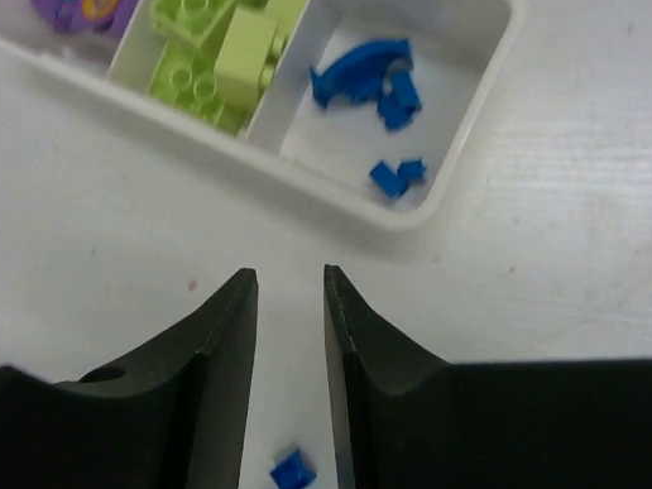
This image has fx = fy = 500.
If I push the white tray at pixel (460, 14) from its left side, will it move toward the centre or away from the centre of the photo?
away from the centre
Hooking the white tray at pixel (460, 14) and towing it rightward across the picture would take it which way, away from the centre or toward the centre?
away from the centre
